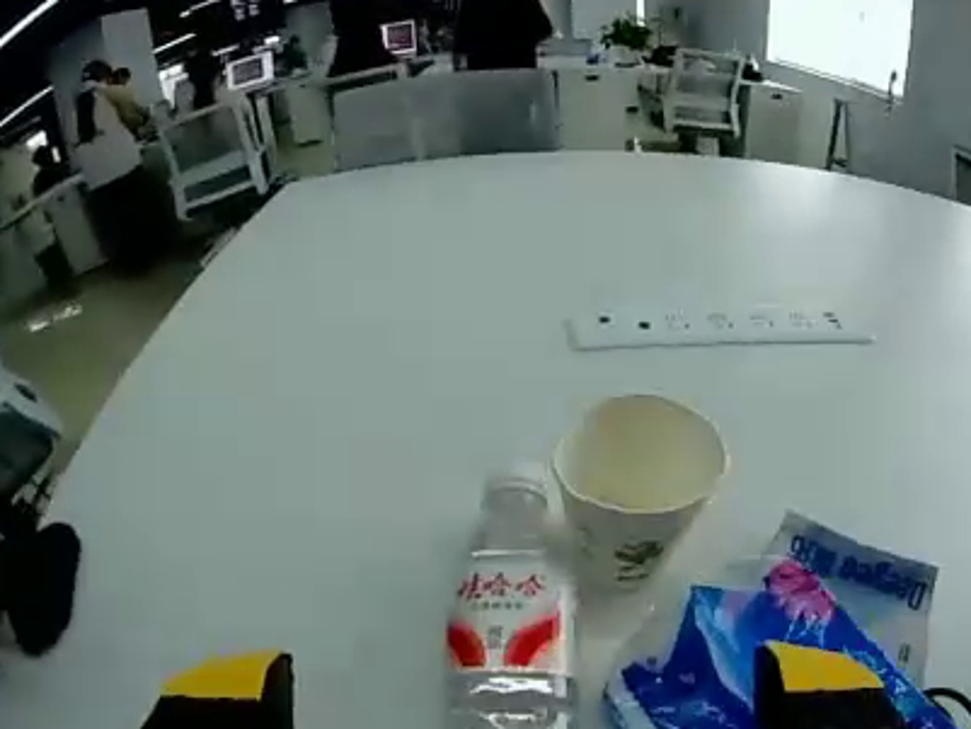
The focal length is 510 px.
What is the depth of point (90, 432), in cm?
34.7
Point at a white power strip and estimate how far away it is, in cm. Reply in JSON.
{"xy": [623, 325], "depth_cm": 41.0}
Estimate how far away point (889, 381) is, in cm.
35.7
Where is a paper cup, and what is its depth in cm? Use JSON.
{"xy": [640, 466], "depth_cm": 23.3}
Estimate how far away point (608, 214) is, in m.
0.590
